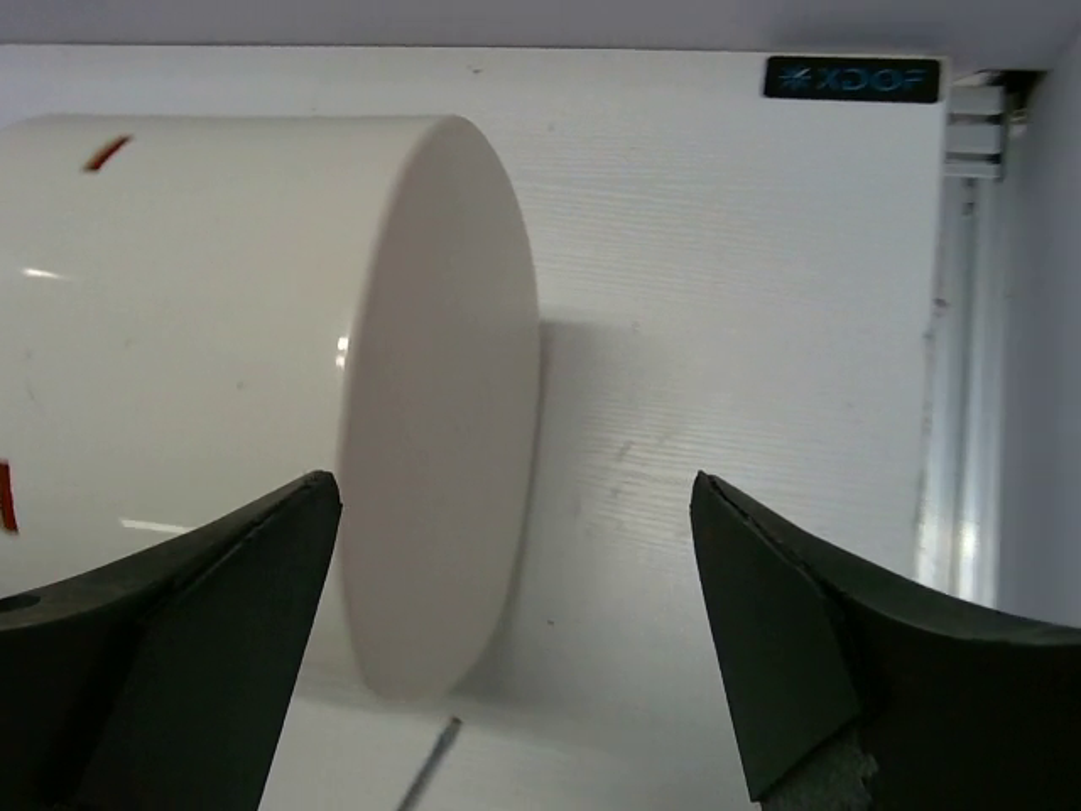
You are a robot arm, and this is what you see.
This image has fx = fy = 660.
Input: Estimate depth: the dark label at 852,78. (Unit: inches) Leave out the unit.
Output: 16.9
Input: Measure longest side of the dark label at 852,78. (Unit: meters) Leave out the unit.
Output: 0.108
